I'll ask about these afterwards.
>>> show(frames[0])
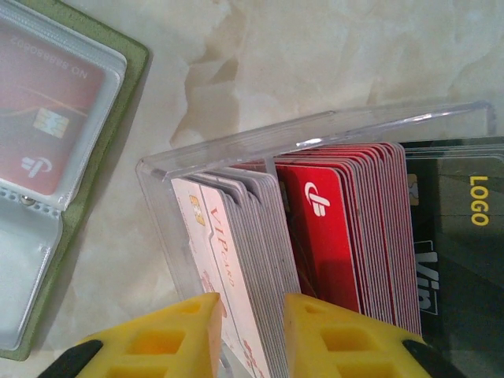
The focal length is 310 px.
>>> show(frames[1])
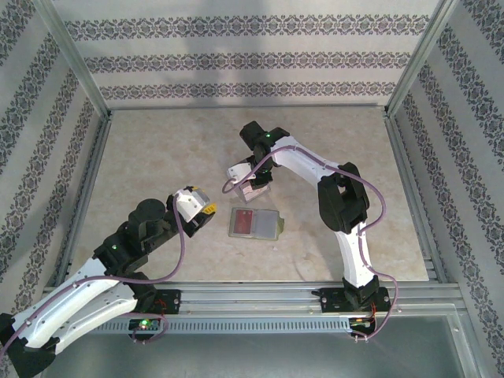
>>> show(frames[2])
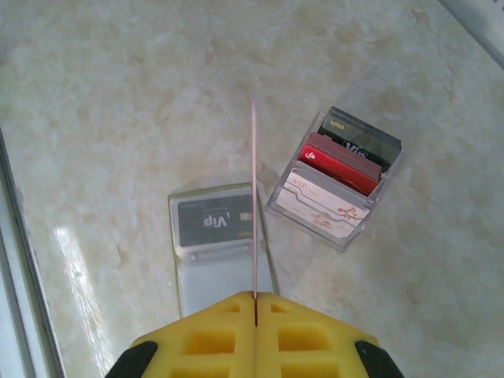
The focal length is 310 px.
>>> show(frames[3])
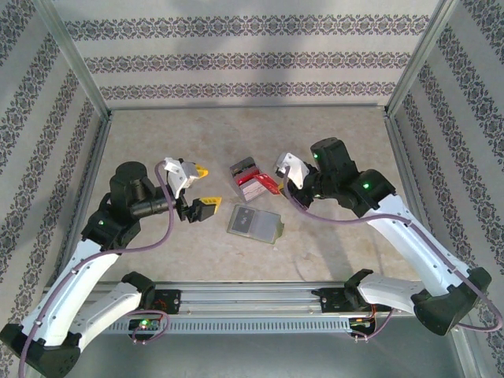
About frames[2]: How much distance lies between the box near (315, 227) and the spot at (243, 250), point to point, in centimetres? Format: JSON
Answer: {"result_cm": 8.5}
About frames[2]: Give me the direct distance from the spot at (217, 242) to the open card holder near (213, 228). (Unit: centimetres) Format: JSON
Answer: {"result_cm": 1.7}
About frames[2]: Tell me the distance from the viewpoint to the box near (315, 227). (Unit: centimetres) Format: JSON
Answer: {"result_cm": 34.9}
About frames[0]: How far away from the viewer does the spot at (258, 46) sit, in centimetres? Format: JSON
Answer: {"result_cm": 13.4}
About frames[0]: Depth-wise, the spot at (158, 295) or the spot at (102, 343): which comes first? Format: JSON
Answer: {"result": "spot at (102, 343)"}
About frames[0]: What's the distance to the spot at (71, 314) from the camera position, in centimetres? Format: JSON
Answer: {"result_cm": 15.0}
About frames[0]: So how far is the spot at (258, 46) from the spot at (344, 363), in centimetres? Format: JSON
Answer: {"result_cm": 12.3}
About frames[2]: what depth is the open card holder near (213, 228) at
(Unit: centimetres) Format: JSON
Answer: {"result_cm": 34.8}
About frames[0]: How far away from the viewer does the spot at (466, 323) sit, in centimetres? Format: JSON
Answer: {"result_cm": 10.1}
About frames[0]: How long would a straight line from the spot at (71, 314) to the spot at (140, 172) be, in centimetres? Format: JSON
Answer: {"result_cm": 8.0}
